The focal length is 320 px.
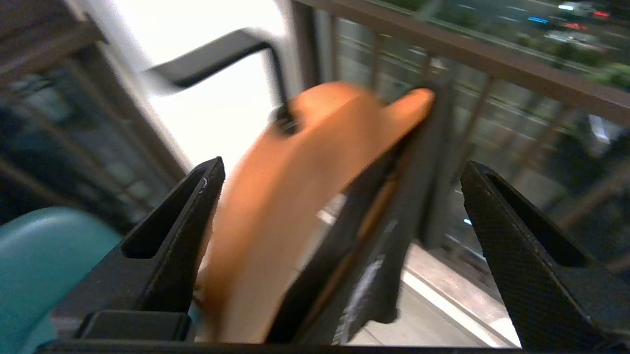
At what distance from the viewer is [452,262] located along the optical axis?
3.624 feet

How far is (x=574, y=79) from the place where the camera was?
0.486 meters

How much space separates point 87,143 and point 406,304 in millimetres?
1291

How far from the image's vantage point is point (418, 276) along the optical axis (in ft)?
3.780

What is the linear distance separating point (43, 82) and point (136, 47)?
0.813 feet

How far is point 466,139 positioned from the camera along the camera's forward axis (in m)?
0.723

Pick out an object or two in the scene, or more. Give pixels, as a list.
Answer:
- dark shirt [374, 275]
- orange hanger [275, 211]

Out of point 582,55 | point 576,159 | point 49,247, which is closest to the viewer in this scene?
point 582,55

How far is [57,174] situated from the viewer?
95.8 centimetres

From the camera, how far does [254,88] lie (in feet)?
3.709

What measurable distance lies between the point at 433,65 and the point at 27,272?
107.1cm

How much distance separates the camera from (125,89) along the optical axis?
3.075 feet

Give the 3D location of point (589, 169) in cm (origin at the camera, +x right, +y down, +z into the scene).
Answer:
(50.1, -1.4, 57.8)

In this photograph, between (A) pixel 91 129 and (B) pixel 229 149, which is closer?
(A) pixel 91 129

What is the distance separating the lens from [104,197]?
44.20 inches

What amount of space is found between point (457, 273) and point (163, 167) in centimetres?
113.4

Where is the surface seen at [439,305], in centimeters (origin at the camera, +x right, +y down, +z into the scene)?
(49.0, 50.0, 124.7)

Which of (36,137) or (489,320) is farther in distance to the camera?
(489,320)
